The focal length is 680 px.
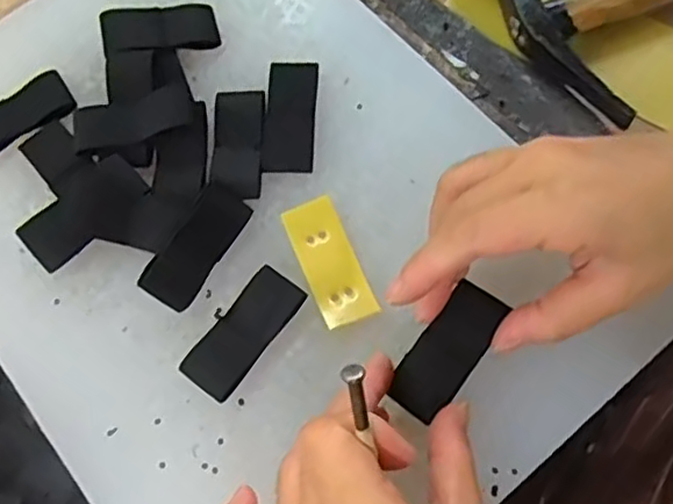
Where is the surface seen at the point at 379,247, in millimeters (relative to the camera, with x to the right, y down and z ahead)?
(20, -2, 320)

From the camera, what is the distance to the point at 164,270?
1.005ft

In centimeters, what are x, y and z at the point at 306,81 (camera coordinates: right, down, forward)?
(-1.6, -8.9, 35.2)

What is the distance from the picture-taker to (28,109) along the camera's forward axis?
34.9 cm

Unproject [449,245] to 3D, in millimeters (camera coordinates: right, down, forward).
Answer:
(42, -2, 252)

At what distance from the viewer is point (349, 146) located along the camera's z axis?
1.117 ft

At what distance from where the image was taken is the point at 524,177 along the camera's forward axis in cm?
25.3

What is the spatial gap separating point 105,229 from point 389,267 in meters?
0.136

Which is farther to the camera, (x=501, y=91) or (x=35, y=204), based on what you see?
(x=501, y=91)

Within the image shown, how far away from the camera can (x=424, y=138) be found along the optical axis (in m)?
0.339

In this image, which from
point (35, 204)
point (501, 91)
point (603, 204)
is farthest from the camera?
point (501, 91)

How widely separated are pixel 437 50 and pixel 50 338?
0.255m

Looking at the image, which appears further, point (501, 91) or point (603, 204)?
point (501, 91)

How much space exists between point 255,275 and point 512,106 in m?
0.170

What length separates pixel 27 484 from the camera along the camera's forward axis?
0.989ft

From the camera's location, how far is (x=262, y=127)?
34.0 cm

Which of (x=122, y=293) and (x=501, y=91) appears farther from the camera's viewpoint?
(x=501, y=91)

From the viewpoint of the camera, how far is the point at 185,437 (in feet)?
0.956

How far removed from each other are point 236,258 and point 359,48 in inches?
5.19

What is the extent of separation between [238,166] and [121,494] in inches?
6.20

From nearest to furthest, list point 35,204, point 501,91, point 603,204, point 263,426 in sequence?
point 603,204 → point 263,426 → point 35,204 → point 501,91

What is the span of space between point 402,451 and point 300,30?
235mm

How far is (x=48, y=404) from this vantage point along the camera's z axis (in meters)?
0.299
